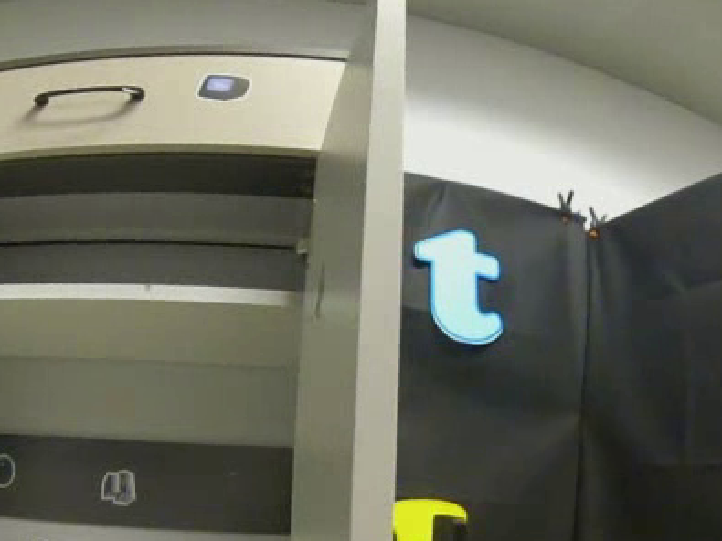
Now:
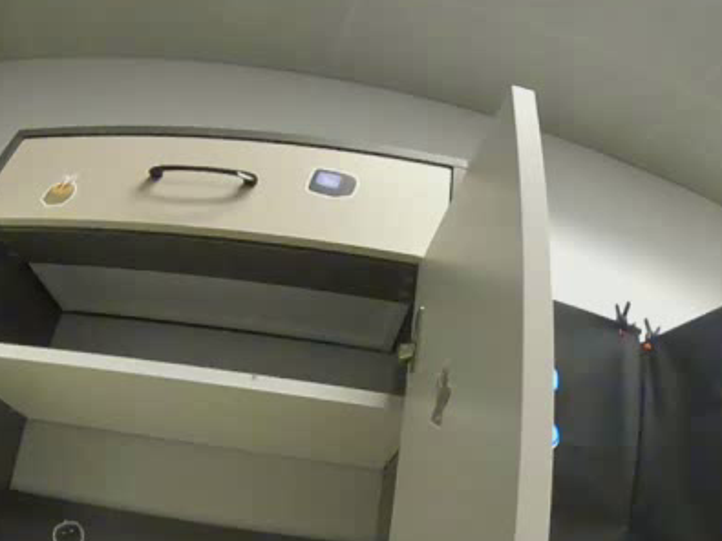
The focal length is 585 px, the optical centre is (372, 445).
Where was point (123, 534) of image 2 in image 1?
[53, 461]
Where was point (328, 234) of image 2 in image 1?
[219, 137]
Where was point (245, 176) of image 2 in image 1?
[132, 90]
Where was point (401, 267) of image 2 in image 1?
[298, 162]
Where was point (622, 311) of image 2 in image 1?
[565, 199]
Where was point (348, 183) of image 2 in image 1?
[239, 85]
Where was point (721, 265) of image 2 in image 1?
[671, 158]
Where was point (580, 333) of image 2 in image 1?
[519, 221]
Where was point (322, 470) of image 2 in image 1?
[239, 374]
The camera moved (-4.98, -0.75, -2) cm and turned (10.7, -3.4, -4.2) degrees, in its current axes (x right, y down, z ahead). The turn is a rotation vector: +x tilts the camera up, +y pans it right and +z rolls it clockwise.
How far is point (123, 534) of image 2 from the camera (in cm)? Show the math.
Match in image 1: (53, 461)
Lens distortion: too large to triangulate
Depth ≈ 69.2 cm
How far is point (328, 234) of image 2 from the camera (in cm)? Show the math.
Match in image 1: (219, 137)
Lens distortion: too large to triangulate
Depth ≈ 52.7 cm
